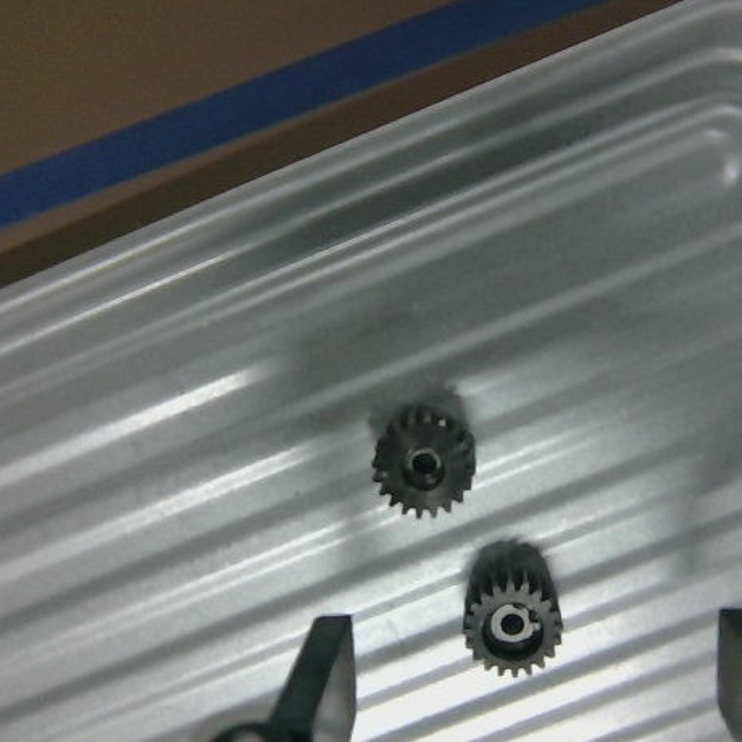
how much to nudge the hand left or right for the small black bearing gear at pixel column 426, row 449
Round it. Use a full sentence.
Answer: The side offset from the fingertips to the small black bearing gear at pixel column 426, row 449 works out to 2cm to the left.
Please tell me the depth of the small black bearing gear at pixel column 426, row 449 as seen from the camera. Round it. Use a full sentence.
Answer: In this image, the depth of the small black bearing gear at pixel column 426, row 449 is roughly 15cm.
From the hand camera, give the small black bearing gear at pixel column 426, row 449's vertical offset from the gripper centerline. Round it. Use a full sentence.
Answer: Measured in the wrist cam image, the small black bearing gear at pixel column 426, row 449's vertical distance from the end effector's aim line is 4cm up.
